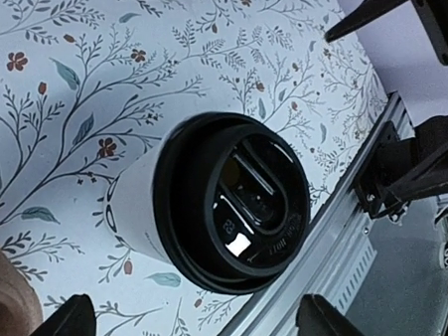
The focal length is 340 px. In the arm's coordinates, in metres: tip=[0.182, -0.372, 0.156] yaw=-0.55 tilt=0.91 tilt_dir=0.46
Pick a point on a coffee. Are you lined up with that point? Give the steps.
Coffee: at (230, 202)
Going straight down, the gripper lands at: (73, 268)
Gap right in the picture ≈ 0.033 m
Gap up in the picture ≈ 0.039 m
Picture right, in the arm's axes = (cos(yaw), sin(yaw)) = (cos(-0.55), sin(-0.55)) = (0.853, -0.523)
Picture up, in the arm's axes = (-sin(yaw), cos(yaw)) = (0.523, 0.853)
Move = gap right * picture right + gap up * picture up = 0.033 * (0.853, -0.523) + 0.039 * (0.523, 0.853) = (0.049, 0.016) m
Goal = tip + move = (0.182, -0.372) + (0.049, 0.016) = (0.231, -0.356) m
Distance to move = sqrt(0.049^2 + 0.016^2) = 0.052 m
Lined up (within 0.02 m)? 0.052 >= 0.02, so no
